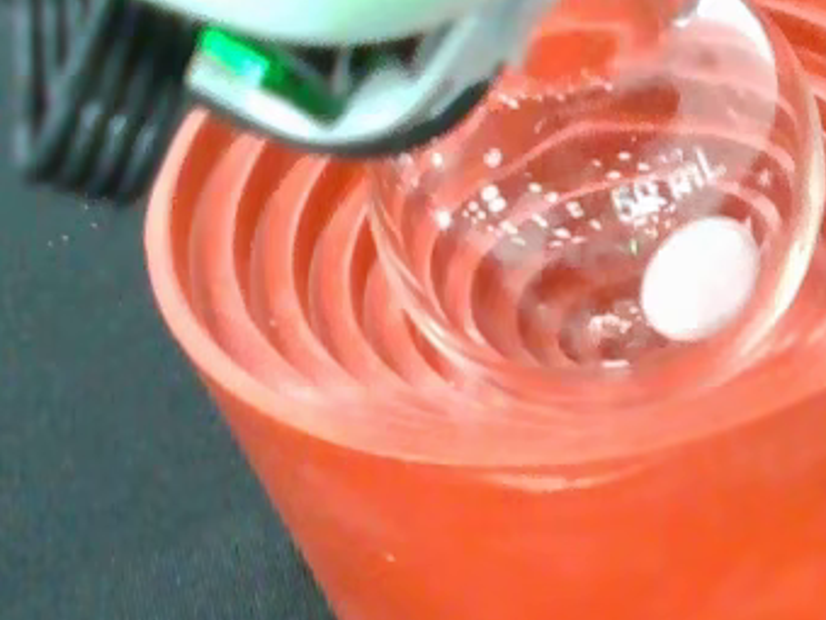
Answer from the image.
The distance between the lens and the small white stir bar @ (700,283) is 0.14 metres.
